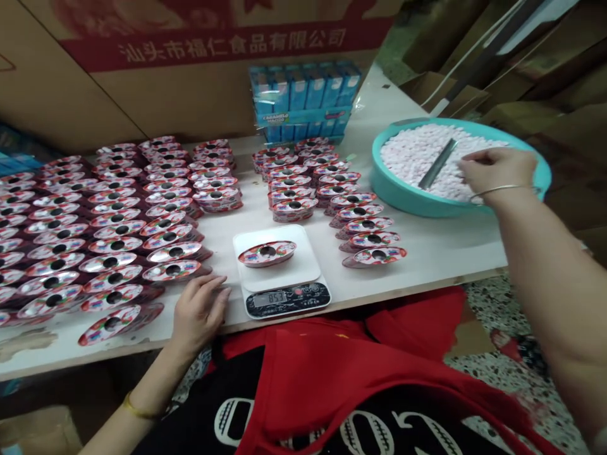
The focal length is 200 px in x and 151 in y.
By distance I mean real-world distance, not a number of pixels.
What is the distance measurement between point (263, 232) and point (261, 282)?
0.121 metres

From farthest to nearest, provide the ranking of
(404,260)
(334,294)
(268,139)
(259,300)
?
(268,139), (404,260), (334,294), (259,300)

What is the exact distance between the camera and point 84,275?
0.280 m

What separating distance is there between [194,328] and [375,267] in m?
0.335

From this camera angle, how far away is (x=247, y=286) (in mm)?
328

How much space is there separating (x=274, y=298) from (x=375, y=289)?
0.188m

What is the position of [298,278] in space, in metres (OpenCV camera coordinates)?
(-0.011, 0.116, 0.339)

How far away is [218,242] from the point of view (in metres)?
0.393

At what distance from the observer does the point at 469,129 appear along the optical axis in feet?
1.617

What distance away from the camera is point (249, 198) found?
0.454m

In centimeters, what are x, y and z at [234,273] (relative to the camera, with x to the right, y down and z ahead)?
(-13.2, 11.5, 35.7)

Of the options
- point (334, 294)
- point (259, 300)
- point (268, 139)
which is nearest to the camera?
point (259, 300)

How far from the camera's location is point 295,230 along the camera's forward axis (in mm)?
383

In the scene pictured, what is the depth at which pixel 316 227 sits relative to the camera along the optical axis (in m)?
0.433

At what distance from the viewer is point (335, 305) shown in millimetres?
358

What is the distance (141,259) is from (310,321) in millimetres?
332

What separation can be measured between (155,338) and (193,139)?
60.7cm

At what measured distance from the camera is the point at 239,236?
0.369 m

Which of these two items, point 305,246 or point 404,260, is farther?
point 404,260

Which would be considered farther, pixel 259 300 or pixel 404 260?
pixel 404 260

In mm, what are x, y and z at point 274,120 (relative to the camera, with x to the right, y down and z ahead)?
(-66, -310, 427)

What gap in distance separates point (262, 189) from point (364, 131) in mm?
364

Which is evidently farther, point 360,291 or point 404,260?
point 404,260
